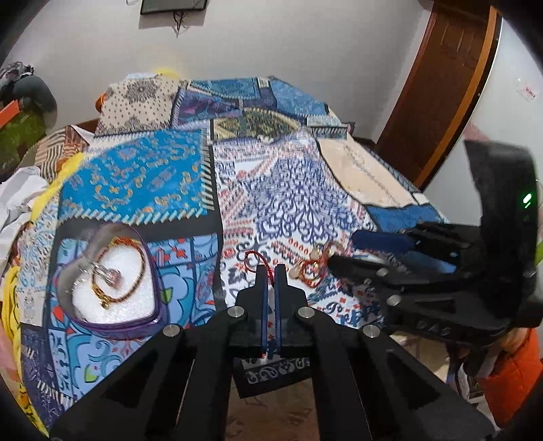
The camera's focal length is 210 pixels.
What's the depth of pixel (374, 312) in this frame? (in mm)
129 mm
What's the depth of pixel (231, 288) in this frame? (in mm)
138 mm
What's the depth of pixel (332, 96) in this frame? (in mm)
1515 mm
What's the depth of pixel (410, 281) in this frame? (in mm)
97 mm
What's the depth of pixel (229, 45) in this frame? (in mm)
979 mm
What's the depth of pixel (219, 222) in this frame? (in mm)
216 mm
